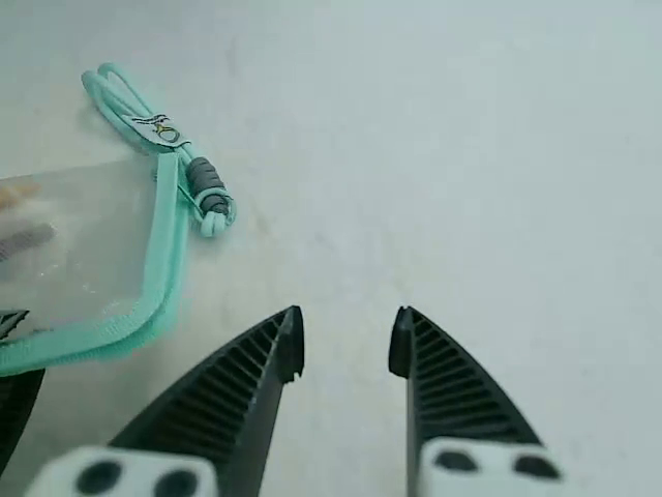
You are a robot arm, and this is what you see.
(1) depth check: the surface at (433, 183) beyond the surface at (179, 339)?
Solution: yes
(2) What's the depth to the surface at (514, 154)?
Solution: Somewhere near 11.6 in.
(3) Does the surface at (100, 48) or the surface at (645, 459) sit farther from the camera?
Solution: The surface at (100, 48) is more distant.
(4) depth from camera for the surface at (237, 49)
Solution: 12.8 in from the camera.
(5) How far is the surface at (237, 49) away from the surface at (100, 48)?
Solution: Just about 3.7 in.
